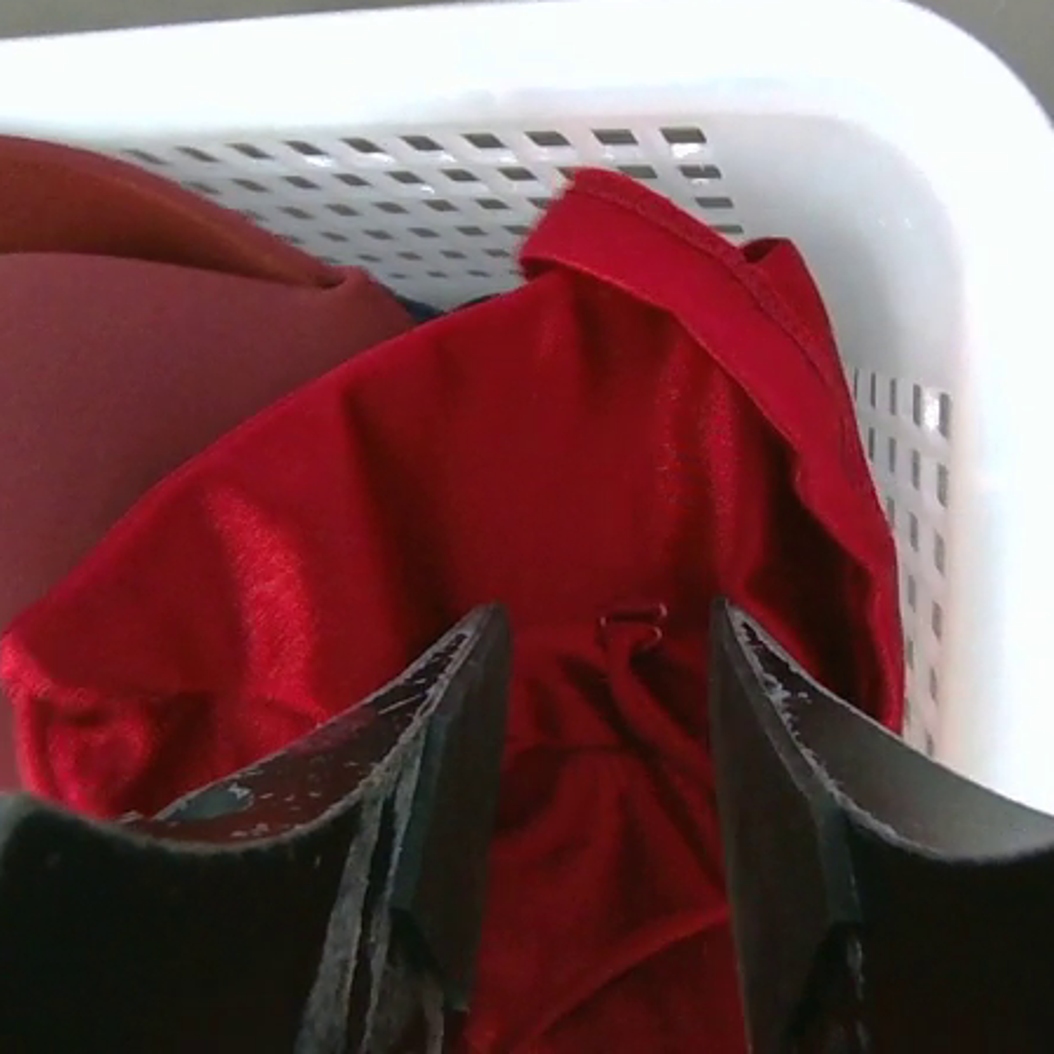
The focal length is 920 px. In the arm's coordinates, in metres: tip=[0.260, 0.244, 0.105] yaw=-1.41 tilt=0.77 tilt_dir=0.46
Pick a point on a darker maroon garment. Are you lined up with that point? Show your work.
Darker maroon garment: pixel (613, 444)
Spot straight below the gripper: (616, 615)
Gap right in the picture ≈ 0.001 m
Gap up in the picture ≈ 0.029 m
Picture right, in the arm's axes = (cos(yaw), sin(yaw)) = (cos(-1.41), sin(-1.41)) = (0.160, -0.987)
Picture up, in the arm's axes = (-sin(yaw), cos(yaw)) = (0.987, 0.160)
Move = gap right * picture right + gap up * picture up = 0.001 * (0.160, -0.987) + 0.029 * (0.987, 0.160) = (0.029, 0.004) m
Target = tip + move = (0.260, 0.244) + (0.029, 0.004) = (0.289, 0.248) m
Length of the move = sqrt(0.029^2 + 0.004^2) = 0.029 m
Lined up (within 0.02 m)? 0.029 >= 0.02, so no
